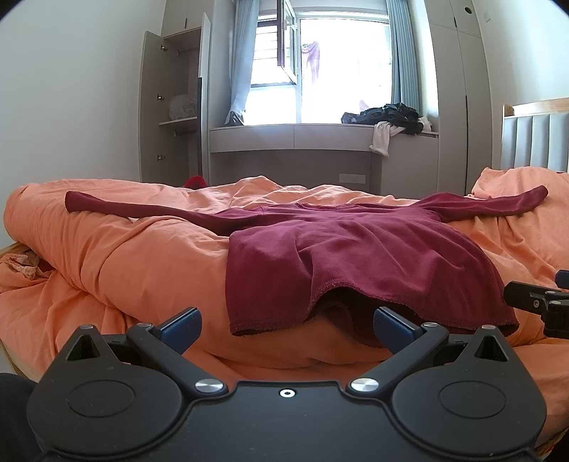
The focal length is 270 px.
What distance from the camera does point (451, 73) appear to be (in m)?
1.50

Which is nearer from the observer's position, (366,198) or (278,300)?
(278,300)

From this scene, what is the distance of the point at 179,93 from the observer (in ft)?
7.04

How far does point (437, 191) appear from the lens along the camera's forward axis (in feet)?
6.02

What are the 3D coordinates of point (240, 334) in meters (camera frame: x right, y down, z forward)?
(-0.046, 0.085, 0.242)

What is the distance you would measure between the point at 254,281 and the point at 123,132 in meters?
2.03

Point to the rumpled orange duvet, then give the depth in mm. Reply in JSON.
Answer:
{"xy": [107, 256], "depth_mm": 329}

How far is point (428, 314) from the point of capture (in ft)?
0.79

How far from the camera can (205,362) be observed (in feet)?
0.85

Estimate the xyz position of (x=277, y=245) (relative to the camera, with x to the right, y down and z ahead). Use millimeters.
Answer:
(-13, 0, 316)

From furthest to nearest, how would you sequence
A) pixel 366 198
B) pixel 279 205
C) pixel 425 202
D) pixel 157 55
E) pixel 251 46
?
pixel 251 46
pixel 157 55
pixel 366 198
pixel 279 205
pixel 425 202

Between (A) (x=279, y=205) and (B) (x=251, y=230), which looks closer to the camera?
(B) (x=251, y=230)

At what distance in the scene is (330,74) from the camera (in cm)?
237.8

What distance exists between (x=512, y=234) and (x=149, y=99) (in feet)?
8.16

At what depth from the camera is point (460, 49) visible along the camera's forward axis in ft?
4.56

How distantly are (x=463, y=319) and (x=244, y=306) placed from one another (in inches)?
9.47

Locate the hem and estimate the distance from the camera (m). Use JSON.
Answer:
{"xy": [320, 284], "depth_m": 0.221}

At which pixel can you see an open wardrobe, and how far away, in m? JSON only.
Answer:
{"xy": [171, 107], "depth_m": 2.035}

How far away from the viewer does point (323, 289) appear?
21.3 centimetres

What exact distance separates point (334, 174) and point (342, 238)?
2208mm

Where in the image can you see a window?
(320,64)
